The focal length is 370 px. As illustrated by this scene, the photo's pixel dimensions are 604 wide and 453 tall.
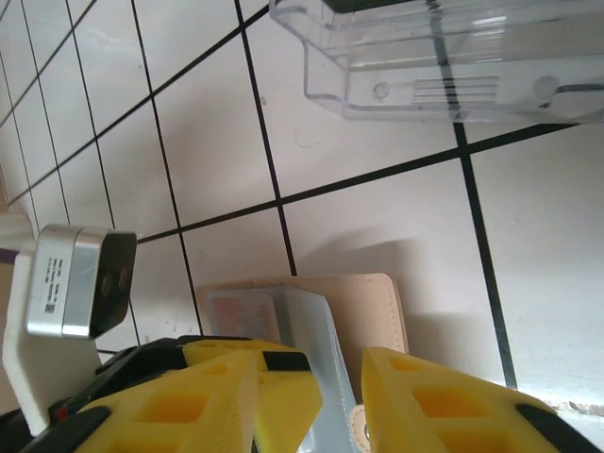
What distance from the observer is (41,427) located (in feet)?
0.443

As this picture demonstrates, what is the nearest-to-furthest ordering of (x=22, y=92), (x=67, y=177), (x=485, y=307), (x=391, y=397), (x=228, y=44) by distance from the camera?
(x=391, y=397)
(x=485, y=307)
(x=228, y=44)
(x=67, y=177)
(x=22, y=92)

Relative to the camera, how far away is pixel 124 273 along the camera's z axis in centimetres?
16.4

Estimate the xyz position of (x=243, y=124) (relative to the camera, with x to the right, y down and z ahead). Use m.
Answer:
(-0.034, -0.062, 0.216)

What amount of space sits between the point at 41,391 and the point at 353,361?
0.433 feet

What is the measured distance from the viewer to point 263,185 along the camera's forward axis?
0.212 metres

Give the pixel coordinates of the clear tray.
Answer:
(415, 90)

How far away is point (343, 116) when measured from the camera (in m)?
0.174

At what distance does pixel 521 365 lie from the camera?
0.142m

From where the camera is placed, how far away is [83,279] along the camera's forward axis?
13.7 cm

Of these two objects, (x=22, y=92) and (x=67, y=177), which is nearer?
(x=67, y=177)

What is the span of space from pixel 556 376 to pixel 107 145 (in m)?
0.344

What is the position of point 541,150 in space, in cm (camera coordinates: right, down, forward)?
(8.3, -2.8, 12.9)

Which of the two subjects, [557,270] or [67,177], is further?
[67,177]

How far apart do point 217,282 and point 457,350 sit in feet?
0.509

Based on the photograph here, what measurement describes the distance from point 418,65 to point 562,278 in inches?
3.79

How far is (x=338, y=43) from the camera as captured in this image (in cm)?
17.1

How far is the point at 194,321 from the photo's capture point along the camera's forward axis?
0.273 meters
